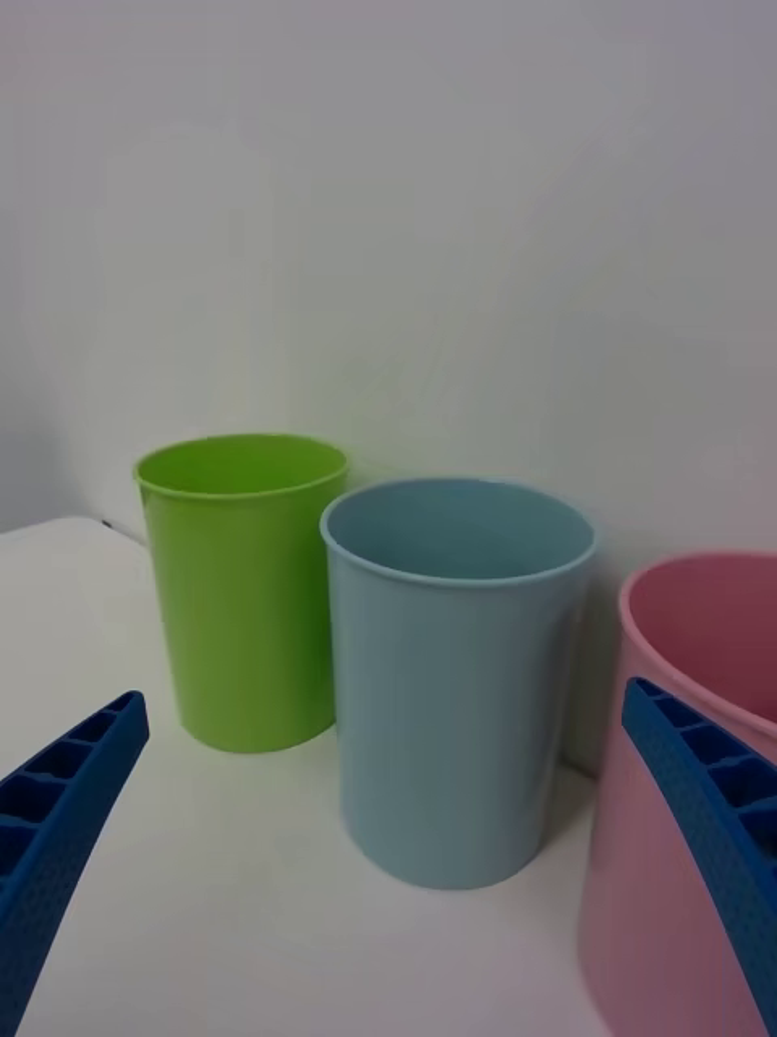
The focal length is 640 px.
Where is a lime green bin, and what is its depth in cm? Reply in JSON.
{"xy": [238, 556], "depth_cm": 44.0}
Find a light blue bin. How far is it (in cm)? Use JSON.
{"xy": [452, 639], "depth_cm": 32.8}
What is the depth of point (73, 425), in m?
0.895
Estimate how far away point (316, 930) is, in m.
0.376
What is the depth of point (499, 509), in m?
0.445
